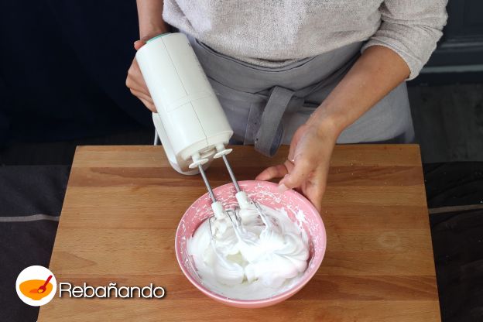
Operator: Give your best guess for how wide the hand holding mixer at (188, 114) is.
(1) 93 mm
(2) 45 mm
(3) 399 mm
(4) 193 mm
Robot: (1)
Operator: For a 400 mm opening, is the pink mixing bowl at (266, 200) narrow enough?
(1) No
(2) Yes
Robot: (2)
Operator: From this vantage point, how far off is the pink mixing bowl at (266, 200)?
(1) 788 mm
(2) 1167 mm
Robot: (2)
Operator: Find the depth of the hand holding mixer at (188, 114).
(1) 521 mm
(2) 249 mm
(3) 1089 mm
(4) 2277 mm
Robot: (3)
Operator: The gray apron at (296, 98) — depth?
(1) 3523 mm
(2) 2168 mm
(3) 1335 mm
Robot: (3)
